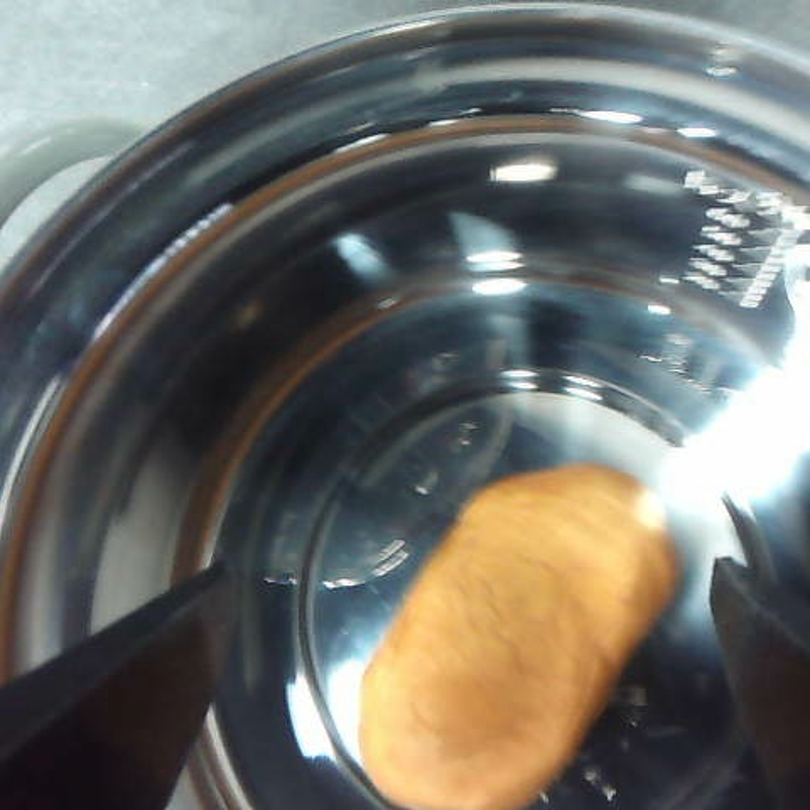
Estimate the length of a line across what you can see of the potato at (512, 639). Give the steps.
Actual size: about 4.7 cm
Endpoints: (415, 580), (608, 698)
Size in the image = sqrt((608 - 415)^2 + (698 - 580)^2) = 226 px
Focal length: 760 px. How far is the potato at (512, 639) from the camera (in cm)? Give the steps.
Depth = focal length * actual size / size in the image = 760 * 4.7 / 226 = 15.8 cm
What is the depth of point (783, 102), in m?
0.141
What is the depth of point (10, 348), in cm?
15.7
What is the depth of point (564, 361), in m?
0.226
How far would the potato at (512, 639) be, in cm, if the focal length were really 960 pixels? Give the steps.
Depth = focal length * actual size / size in the image = 960 * 4.7 / 226 = 20.0 cm
